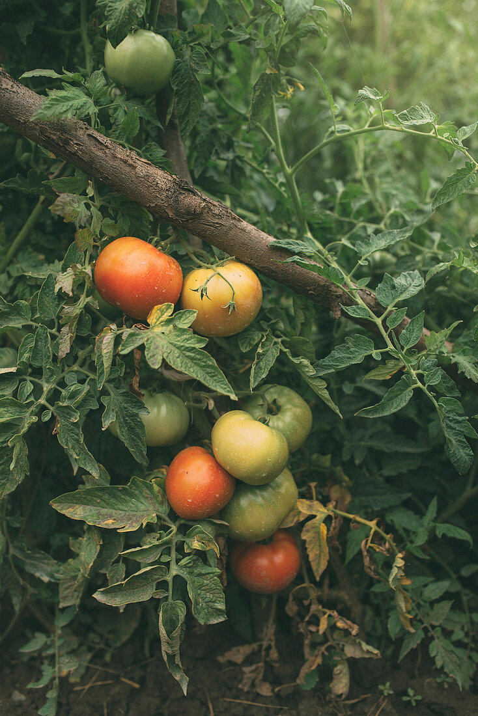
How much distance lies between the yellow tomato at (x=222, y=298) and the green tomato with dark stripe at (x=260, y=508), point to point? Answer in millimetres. The actual distance between the yellow tomato at (x=222, y=298) and the green tomato with dark stripe at (x=260, y=508) is close to 190 mm.
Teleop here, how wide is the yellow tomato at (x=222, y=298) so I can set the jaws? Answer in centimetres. A grasp on the yellow tomato at (x=222, y=298) requires a jaw opening of about 7.1 cm.
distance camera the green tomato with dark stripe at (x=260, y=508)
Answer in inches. The distance from the camera to the green tomato with dark stripe at (x=260, y=508) is 22.8 in.
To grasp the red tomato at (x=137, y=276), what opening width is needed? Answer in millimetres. For the red tomato at (x=137, y=276), the width is 74 mm.
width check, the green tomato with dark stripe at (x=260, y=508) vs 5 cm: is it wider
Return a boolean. true
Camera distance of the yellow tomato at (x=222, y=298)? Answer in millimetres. The camera sees the yellow tomato at (x=222, y=298) at a depth of 549 mm.
